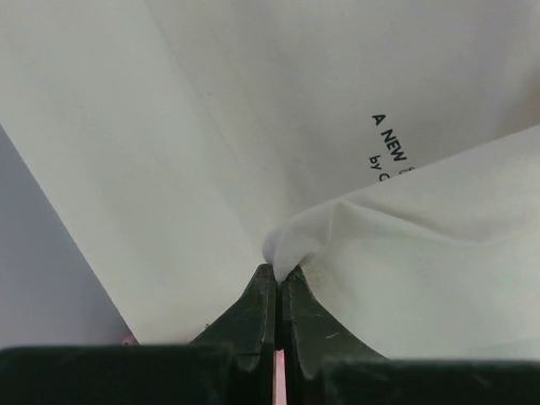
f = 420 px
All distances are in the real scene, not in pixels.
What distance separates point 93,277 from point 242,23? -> 9.0 inches
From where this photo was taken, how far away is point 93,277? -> 12.7 inches
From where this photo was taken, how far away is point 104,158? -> 10.3 inches
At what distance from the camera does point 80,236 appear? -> 11.9 inches
